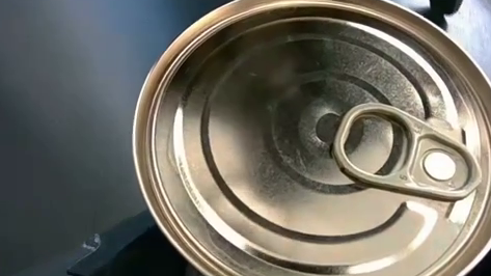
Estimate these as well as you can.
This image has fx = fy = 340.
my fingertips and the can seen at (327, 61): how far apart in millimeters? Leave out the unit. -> 47
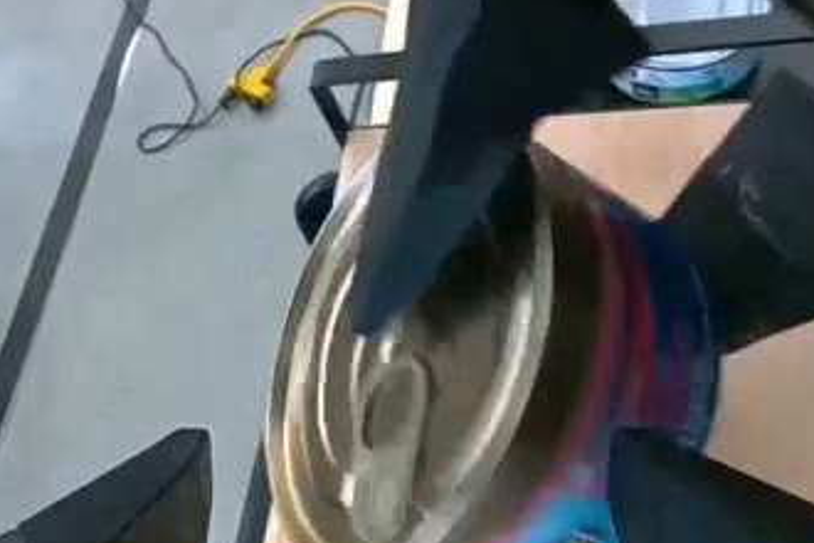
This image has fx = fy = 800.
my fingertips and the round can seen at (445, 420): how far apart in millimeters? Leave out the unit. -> 24
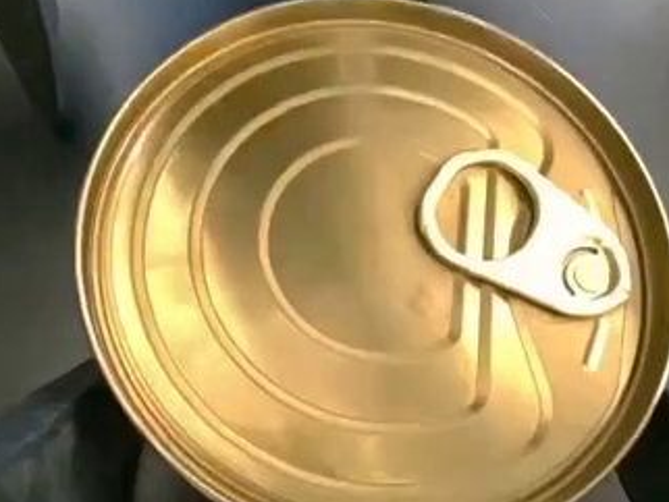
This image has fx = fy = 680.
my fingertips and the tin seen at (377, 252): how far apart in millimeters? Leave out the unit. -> 30
